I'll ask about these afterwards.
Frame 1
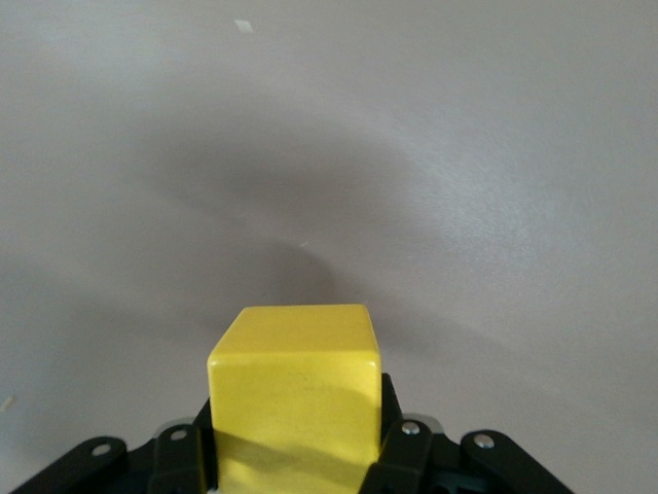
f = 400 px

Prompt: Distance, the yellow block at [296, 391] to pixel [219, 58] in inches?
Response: 7.1 inches.

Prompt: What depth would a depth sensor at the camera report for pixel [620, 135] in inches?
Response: 7.9 inches.

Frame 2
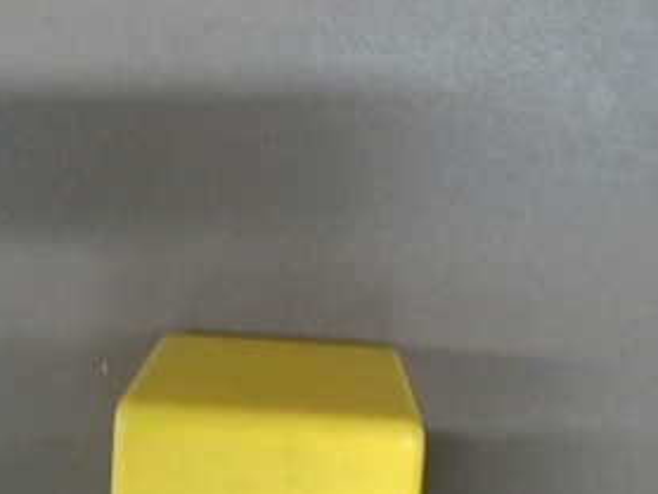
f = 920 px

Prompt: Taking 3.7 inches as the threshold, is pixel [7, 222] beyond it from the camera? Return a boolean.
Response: True

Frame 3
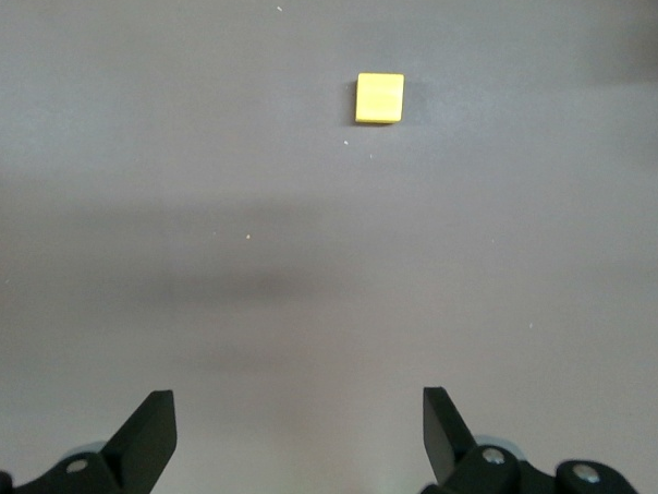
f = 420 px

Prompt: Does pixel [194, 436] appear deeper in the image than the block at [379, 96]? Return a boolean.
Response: True

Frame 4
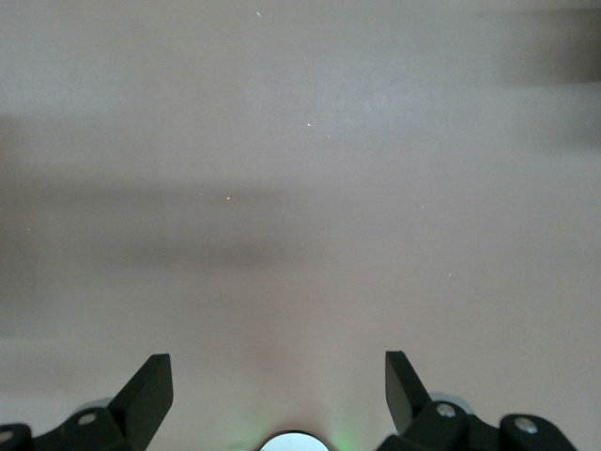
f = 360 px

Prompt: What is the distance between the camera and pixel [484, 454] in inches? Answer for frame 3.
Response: 4.2 inches.

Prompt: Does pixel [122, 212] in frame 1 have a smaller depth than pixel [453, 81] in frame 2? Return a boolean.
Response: False

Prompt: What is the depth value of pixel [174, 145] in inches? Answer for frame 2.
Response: 7.4 inches.

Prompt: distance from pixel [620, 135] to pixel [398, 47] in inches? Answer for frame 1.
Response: 4.8 inches.

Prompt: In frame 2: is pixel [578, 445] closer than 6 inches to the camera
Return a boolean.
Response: False

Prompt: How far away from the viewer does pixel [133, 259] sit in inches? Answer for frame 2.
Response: 7.5 inches.

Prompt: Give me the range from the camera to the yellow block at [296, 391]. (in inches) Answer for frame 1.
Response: 4.4 inches.

